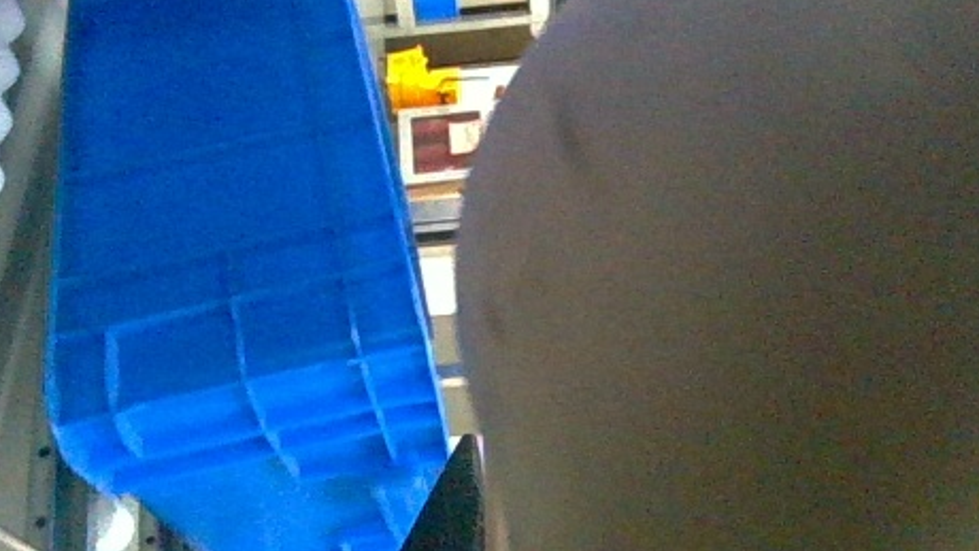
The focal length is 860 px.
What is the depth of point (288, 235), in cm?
38.2
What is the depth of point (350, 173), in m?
0.41
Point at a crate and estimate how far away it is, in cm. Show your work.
Location: (230, 207)
Edges: (58, 190), (384, 131)
Span in the image = √((384 - 58)² + (190 - 131)²) = 331 px
True span ≈ 15.3 cm
Distance from the camera = focal length × true span / span in the image = 860 × 15.3 / 331 = 39.8 cm
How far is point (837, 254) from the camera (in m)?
0.05
